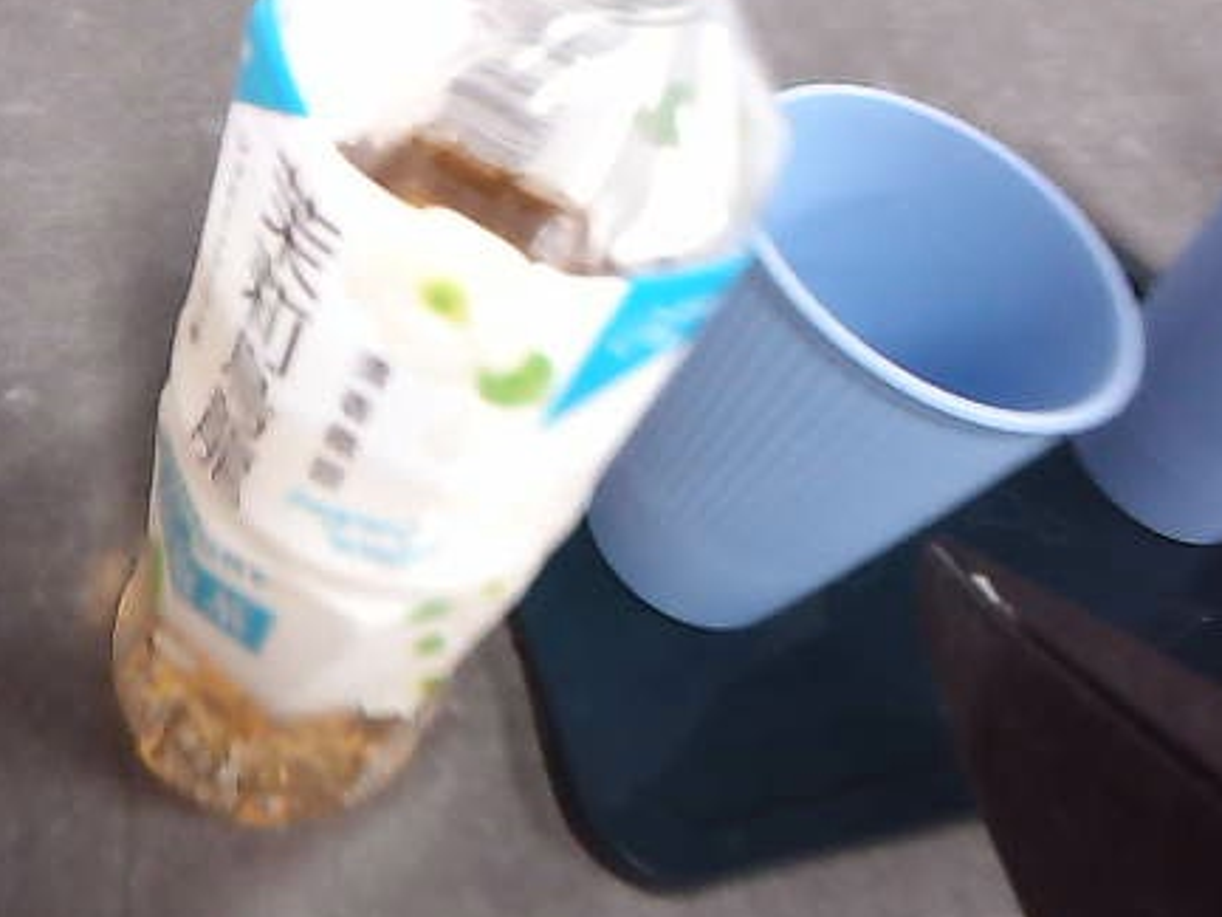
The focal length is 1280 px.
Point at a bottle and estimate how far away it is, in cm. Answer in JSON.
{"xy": [500, 142], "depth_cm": 12.9}
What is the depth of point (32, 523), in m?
0.274
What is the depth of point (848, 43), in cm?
49.1
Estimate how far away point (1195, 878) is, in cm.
8.2
